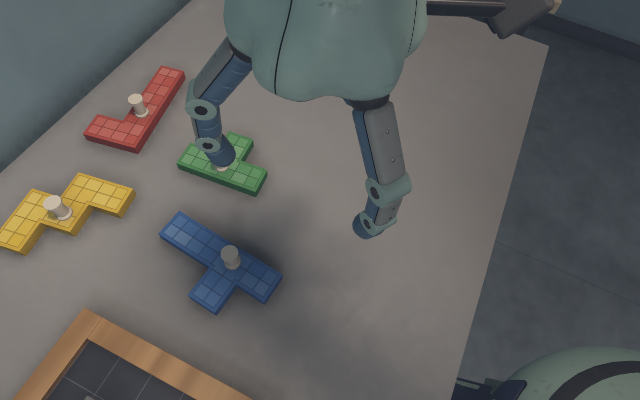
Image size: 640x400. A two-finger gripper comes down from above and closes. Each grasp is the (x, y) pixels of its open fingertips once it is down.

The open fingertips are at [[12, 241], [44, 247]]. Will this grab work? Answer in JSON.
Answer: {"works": false, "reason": "misses"}

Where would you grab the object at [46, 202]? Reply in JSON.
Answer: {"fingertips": [[46, 222], [76, 199]]}

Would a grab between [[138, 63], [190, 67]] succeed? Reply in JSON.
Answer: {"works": false, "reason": "misses"}

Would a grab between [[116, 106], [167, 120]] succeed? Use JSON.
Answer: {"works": true}

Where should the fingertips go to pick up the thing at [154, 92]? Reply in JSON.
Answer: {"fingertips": [[122, 102], [165, 119]]}

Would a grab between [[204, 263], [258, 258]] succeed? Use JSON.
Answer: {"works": true}

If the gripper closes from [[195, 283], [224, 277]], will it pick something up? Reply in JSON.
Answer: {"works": false, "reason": "finger_hits_object"}

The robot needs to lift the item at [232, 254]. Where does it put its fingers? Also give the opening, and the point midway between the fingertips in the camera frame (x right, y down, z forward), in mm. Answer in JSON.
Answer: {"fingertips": [[214, 265], [248, 253]], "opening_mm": 41, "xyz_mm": [-105, 71, 465]}

